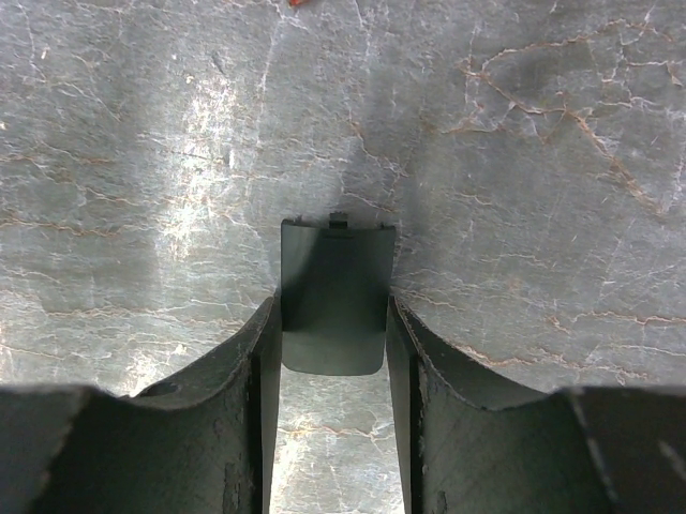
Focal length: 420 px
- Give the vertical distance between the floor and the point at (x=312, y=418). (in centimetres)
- 0.0cm
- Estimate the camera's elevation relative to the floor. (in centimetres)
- 13.9cm
